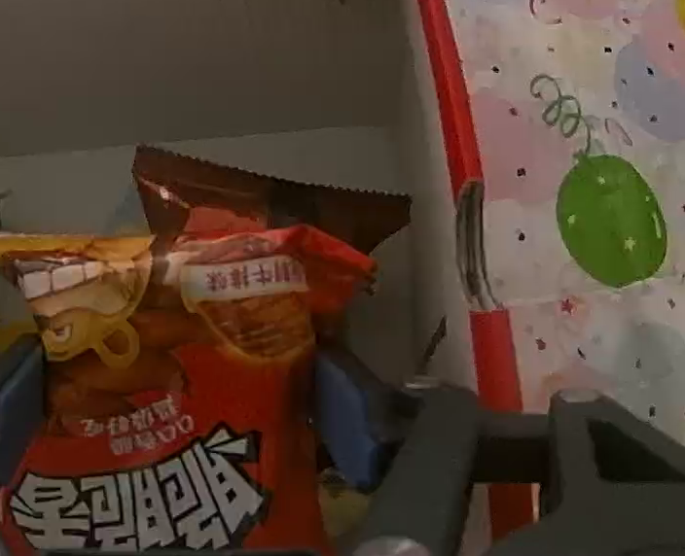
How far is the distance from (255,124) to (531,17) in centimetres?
13.9

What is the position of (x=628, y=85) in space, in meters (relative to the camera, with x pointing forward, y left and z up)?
(0.292, -0.128, 0.078)

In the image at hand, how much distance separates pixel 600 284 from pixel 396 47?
0.114m

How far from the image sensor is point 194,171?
7.88 inches

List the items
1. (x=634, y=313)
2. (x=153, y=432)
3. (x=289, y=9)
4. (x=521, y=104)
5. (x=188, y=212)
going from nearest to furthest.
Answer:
(x=153, y=432) < (x=188, y=212) < (x=289, y=9) < (x=634, y=313) < (x=521, y=104)

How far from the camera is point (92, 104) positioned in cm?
25.1

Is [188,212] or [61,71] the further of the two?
[61,71]

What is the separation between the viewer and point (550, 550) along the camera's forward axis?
63mm

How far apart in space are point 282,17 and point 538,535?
193 mm

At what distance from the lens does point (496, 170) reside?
27.6 cm

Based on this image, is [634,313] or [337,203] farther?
[634,313]

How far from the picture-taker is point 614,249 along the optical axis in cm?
26.4

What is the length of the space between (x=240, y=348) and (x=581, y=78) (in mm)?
224

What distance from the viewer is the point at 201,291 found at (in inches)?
5.19

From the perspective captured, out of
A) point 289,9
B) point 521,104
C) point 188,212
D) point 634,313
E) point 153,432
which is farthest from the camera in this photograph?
point 521,104

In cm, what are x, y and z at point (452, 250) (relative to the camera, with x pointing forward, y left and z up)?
(16.3, -2.5, 0.6)

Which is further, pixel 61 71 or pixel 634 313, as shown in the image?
pixel 634 313

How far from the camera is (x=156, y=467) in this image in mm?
131

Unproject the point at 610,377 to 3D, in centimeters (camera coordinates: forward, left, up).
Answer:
(24.5, -9.6, -3.7)

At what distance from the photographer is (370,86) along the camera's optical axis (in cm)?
25.5

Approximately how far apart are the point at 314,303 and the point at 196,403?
29 millimetres

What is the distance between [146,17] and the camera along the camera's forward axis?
21.5cm

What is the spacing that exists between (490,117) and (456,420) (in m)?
0.215
